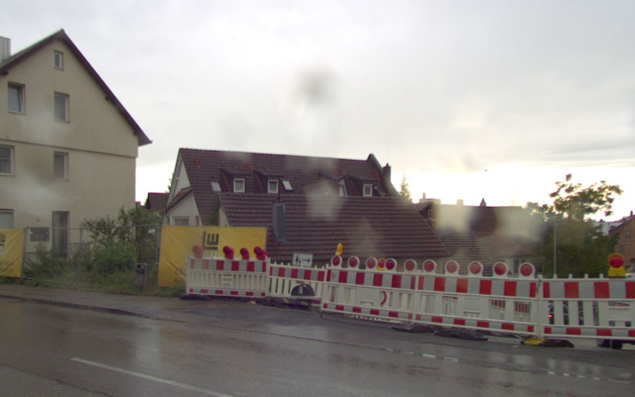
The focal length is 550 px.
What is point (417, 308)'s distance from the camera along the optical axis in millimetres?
12275

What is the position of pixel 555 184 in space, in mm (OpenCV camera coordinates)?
(20244, -1048, 49722)

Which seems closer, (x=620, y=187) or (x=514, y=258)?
(x=620, y=187)

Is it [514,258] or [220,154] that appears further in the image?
[514,258]

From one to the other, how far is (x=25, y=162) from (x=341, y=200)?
51.2ft

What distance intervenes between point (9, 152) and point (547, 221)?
145 ft

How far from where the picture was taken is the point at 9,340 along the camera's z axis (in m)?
19.0

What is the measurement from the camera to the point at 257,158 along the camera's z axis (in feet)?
149

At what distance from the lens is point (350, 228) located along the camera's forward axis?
88.8 ft

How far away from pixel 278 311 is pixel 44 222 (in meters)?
18.2

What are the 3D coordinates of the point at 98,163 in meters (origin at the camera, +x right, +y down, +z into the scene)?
(-11.51, -1.83, 27.95)

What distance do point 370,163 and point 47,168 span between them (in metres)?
31.5

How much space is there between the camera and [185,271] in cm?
1511

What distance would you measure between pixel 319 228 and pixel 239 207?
3938 mm

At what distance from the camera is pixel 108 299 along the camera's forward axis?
15527 mm

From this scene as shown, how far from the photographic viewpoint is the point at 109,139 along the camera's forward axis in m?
28.5

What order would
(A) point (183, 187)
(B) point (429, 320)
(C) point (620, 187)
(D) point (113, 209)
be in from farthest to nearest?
(C) point (620, 187) → (A) point (183, 187) → (D) point (113, 209) → (B) point (429, 320)

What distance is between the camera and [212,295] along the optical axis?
1353cm

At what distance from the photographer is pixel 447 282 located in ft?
33.0

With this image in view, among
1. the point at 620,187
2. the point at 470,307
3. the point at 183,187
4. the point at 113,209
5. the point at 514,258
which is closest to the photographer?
the point at 470,307

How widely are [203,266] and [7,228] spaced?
1535 centimetres

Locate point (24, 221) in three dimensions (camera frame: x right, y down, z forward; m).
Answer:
(-13.73, 1.00, 24.35)
